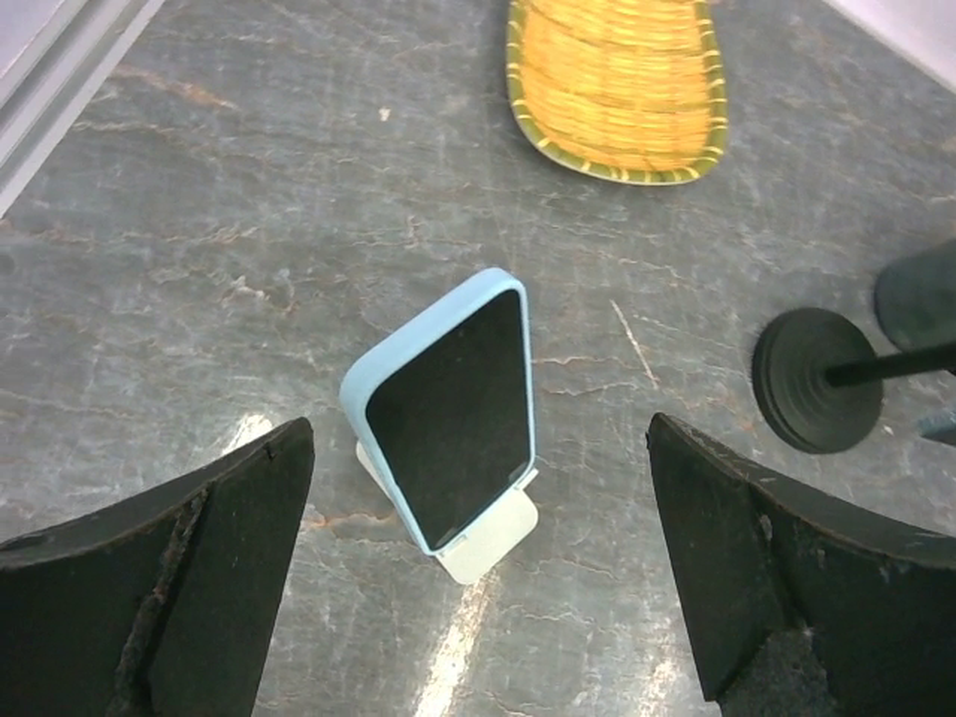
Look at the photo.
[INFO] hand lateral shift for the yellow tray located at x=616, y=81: Right by 100 mm.
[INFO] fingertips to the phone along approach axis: 40 mm.
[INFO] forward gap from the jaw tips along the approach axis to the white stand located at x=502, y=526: 68 mm.
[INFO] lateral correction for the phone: Left.
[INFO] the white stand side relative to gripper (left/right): Right.
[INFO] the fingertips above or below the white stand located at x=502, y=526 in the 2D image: Above.
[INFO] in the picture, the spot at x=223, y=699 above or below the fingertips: Below.
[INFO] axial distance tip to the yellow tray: 360 mm.
